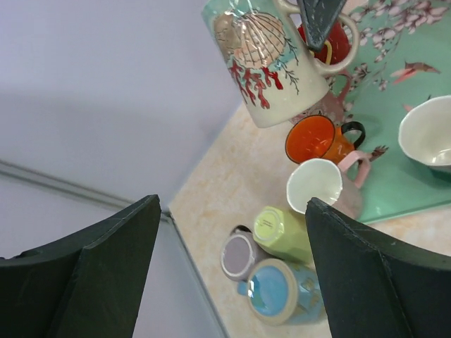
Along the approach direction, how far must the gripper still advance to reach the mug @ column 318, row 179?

approx. 15.9 cm

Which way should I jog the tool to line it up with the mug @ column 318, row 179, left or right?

right

